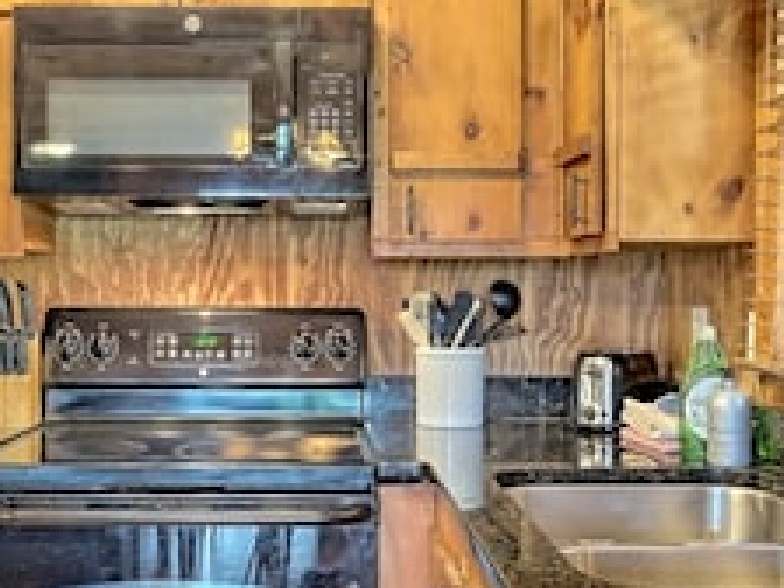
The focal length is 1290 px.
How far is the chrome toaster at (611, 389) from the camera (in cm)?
295.3
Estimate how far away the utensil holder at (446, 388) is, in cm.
275.8
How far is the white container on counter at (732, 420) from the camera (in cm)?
226.0
